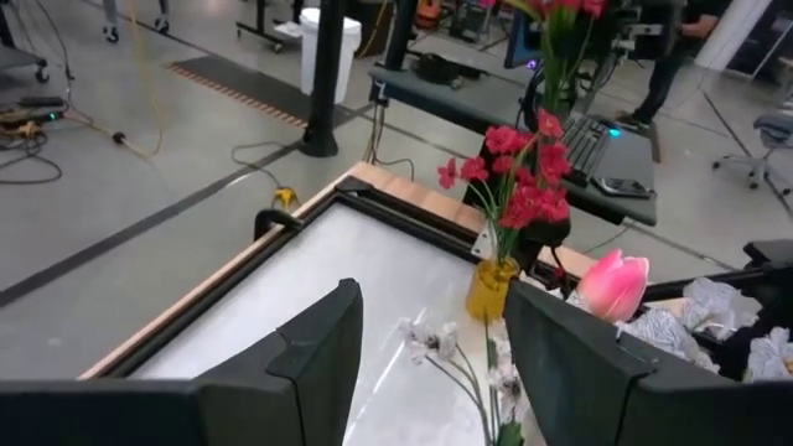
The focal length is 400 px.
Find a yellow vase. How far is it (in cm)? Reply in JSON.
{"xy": [491, 288], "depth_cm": 58.9}
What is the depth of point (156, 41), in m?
3.626
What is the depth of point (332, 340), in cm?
7.6
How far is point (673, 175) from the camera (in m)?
3.728
